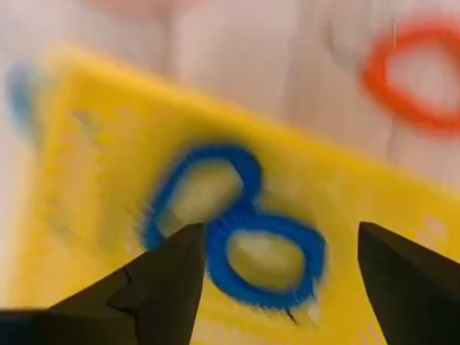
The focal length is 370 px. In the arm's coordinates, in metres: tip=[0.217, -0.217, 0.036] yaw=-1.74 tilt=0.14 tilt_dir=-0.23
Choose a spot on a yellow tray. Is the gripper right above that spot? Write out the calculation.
Yellow tray: pixel (124, 120)
Spot straight below the gripper: (273, 198)
Gap right in the image ≈ -0.062 m
Gap up in the image ≈ 0.034 m
Image right, in the arm's axes = (cos(yaw), sin(yaw)) = (cos(-1.74), sin(-1.74)) = (-0.168, -0.986)
Image up, in the arm's axes = (-sin(yaw), cos(yaw)) = (0.986, -0.168)
Move = gap right · image right + gap up · image up = -0.062 · (-0.168, -0.986) + 0.034 · (0.986, -0.168) = (0.044, 0.055) m
Target = tip + move = (0.217, -0.217) + (0.044, 0.055) = (0.261, -0.162) m
Length of the move = √(0.044² + 0.055²) = 0.070 m
Lined up (within 0.02 m)? 0.070 ≥ 0.02, so no
